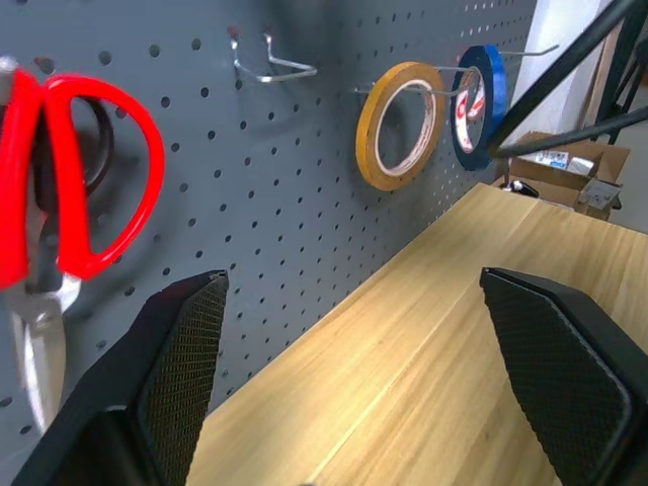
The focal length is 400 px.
Prompt: Using depth, how far is the surface at (555, 420) from the surface at (355, 341)?
Response: 0.321 metres

Prompt: Using depth, how far is the surface at (189, 38) from the surface at (403, 408)?
Response: 0.306 metres

Prompt: Using depth, how far is the surface at (433, 440) from the surface at (473, 325)?
Response: 0.139 metres

Prompt: Which one is more distant from the lens: the surface at (189, 38) or the surface at (355, 341)?
Response: The surface at (355, 341)

Prompt: Determine the additional camera distance of the surface at (473, 325) over the surface at (15, 330).
Response: 0.249 metres

